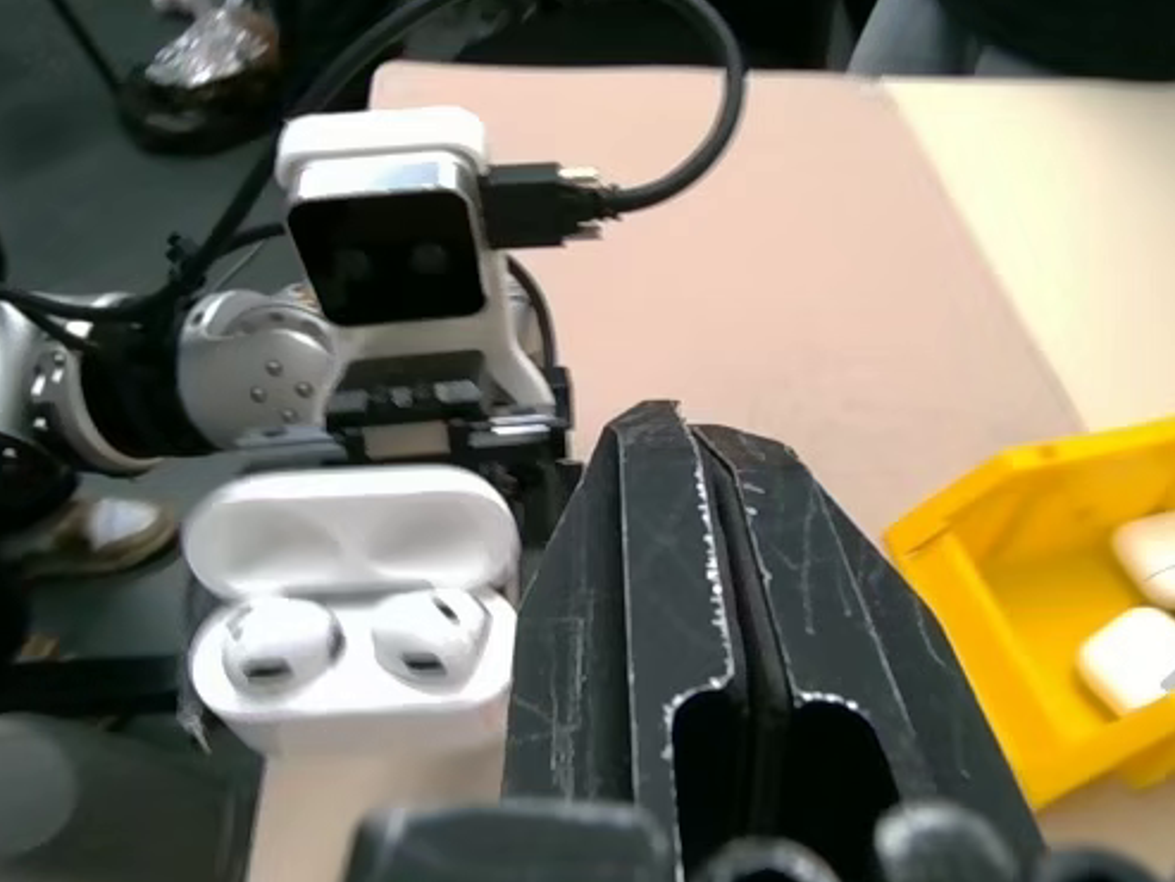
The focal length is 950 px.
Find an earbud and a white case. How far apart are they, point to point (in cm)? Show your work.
Earbud: pixel (427, 632), depth ≈ 15.2 cm
White case: pixel (337, 537), depth ≈ 17.1 cm
Difference across the image ≈ 2.4 cm
Depth difference = 17.1 - 15.2 = 1.9 cm
Straight-line distance = √(difference across the image² + depth difference²) = √(2.4² + 1.9²) = 3.1 cm
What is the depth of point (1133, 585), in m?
0.395
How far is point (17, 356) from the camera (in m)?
0.335
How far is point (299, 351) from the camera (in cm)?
30.7
